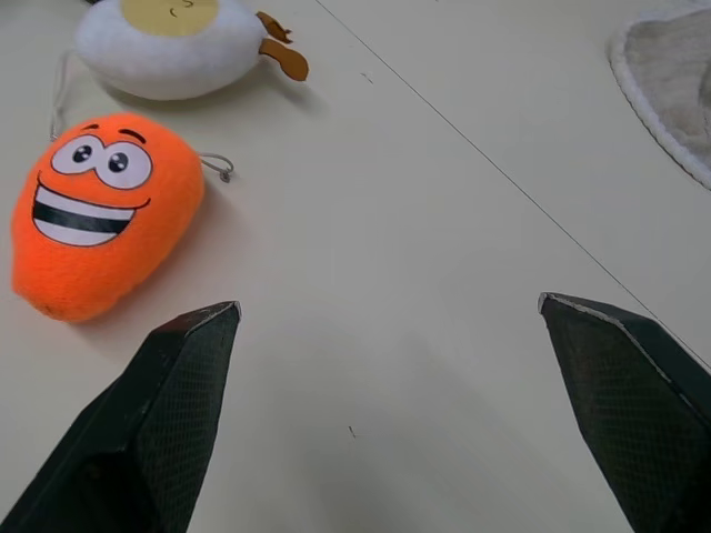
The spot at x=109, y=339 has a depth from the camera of 18.8 centimetres.
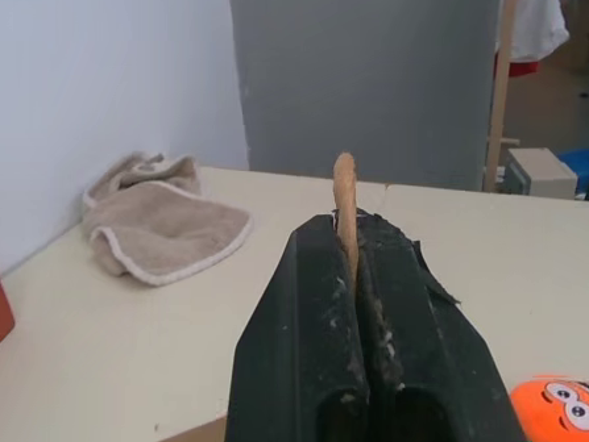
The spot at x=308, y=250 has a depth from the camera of 7.6 centimetres.
